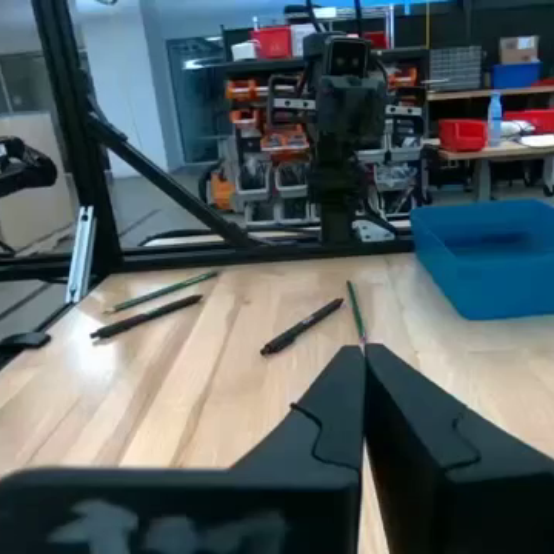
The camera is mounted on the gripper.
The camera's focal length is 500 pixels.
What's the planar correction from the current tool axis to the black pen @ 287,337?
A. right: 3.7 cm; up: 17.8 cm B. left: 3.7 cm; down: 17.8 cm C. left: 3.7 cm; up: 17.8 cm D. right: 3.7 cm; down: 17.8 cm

B

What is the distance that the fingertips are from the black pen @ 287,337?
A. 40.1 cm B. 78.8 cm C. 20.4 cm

A

